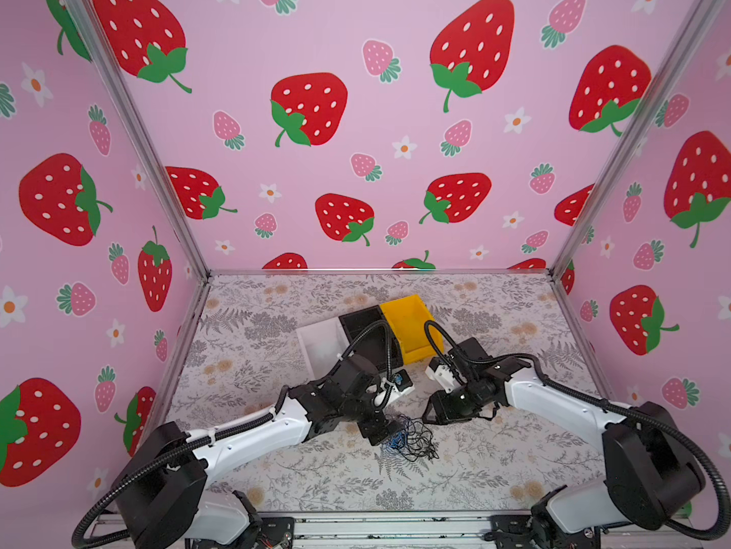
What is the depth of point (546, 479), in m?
0.829
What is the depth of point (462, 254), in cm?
123.0
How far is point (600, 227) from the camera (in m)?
1.078
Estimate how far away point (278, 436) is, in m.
0.530
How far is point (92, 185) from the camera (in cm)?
76.3
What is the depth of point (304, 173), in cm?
100.1
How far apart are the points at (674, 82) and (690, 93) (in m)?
0.046
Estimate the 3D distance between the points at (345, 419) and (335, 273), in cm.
63.6
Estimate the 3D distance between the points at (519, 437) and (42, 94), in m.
1.183
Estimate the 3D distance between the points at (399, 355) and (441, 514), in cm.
37.0
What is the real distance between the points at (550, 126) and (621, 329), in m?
0.549
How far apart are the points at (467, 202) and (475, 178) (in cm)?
6.7
